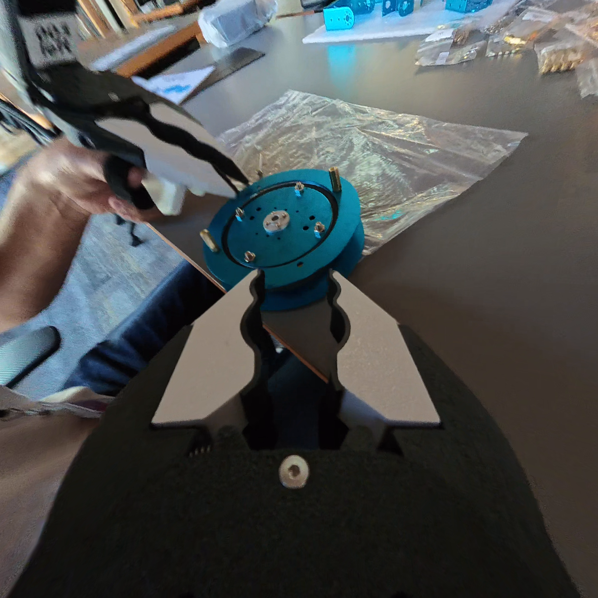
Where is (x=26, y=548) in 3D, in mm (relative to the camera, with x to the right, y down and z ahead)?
(-174, 159, 160)

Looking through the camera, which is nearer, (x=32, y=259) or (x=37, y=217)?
(x=37, y=217)

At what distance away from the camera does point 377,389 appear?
0.230 feet

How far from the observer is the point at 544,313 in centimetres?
12.9

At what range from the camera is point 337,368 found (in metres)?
0.076

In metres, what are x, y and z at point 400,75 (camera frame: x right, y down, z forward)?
(0.122, -0.270, 0.304)

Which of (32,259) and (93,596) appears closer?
(93,596)

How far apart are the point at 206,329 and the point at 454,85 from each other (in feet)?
1.140

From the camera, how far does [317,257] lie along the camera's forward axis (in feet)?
0.512

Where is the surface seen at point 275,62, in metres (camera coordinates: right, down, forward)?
(-0.043, -0.428, 0.454)

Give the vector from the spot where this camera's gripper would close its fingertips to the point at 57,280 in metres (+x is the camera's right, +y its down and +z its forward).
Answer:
(-0.325, -0.010, 0.187)

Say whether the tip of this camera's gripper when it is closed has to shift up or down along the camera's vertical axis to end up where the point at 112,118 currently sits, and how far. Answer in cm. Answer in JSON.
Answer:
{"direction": "up", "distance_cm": 11.8}

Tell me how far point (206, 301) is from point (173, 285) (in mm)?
74

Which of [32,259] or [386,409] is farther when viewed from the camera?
[32,259]

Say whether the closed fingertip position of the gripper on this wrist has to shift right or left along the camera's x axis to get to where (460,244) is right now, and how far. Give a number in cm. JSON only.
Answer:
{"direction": "right", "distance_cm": 10.6}

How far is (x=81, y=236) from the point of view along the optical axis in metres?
0.311

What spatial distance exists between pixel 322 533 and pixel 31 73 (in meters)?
0.315

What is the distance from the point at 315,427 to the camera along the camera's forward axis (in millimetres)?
283

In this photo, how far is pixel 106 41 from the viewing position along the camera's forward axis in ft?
4.701

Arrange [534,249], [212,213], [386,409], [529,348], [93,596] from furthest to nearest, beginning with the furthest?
[212,213]
[534,249]
[529,348]
[386,409]
[93,596]

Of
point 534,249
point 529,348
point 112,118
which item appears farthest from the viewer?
point 112,118

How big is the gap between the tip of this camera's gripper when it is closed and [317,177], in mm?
93

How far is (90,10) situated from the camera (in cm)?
353.4

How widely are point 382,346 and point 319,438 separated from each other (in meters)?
0.236

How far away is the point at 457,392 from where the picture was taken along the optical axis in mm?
69

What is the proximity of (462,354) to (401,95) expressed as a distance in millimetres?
296

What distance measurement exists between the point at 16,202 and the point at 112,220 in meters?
2.064
